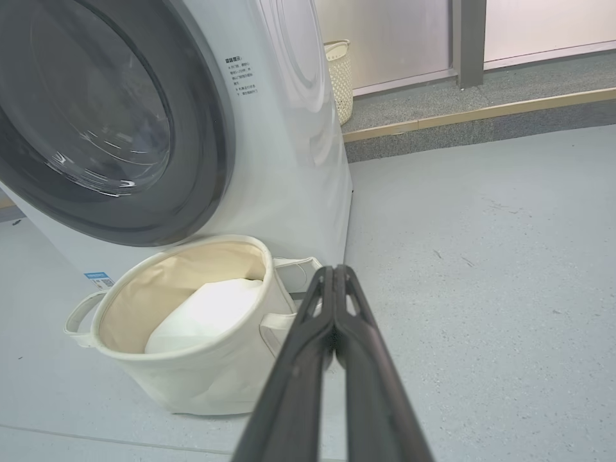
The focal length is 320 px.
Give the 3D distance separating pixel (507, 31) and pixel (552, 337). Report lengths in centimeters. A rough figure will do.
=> 126 centimeters.
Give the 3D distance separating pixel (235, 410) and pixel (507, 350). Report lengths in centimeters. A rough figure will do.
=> 47 centimeters.
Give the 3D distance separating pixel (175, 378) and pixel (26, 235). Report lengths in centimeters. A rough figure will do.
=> 165 centimeters.
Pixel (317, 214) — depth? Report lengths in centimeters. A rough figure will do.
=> 58 centimeters.
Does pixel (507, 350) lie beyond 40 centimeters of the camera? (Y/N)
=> Y.
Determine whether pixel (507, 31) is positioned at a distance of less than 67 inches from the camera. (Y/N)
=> Y.
